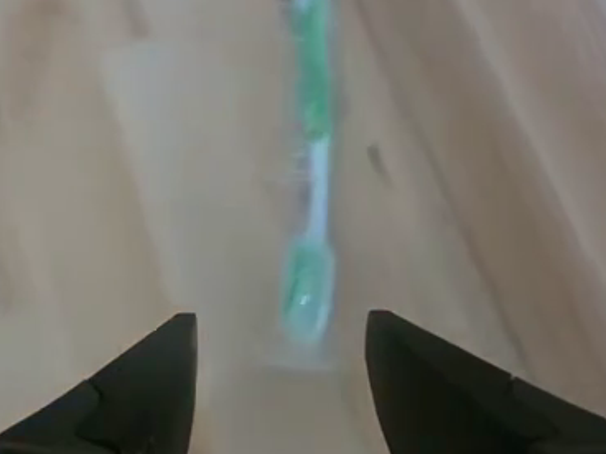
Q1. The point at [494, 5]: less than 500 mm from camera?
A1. yes

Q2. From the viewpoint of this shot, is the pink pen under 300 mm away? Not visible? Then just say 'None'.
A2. None

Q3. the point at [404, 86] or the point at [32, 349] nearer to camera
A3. Pretty sure it's the point at [32, 349].

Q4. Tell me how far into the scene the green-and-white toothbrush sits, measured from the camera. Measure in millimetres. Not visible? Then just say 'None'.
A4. About 172 mm from the camera.

